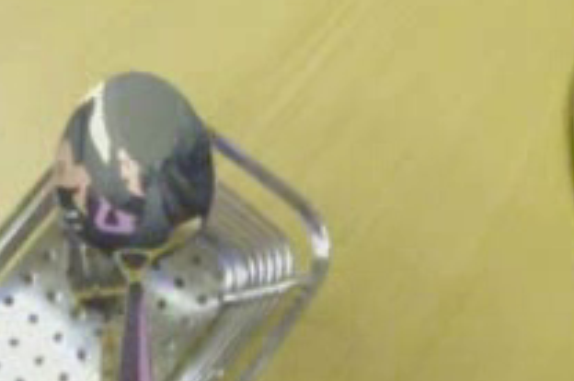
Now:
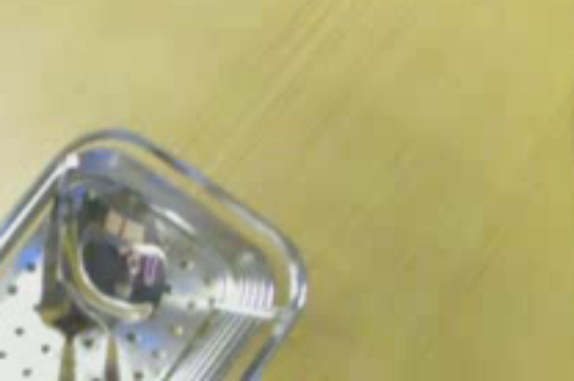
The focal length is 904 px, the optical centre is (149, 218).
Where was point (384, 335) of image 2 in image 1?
[385, 336]
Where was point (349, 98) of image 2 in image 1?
[351, 108]
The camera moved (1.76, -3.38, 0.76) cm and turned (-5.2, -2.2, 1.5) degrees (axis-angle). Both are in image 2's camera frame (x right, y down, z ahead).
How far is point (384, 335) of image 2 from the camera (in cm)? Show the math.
In image 1: (385, 336)
Lens distortion: too large to triangulate
Depth: about 35.4 cm
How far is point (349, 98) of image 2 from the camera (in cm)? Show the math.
In image 1: (351, 108)
Lens distortion: too large to triangulate
Depth: about 35.7 cm
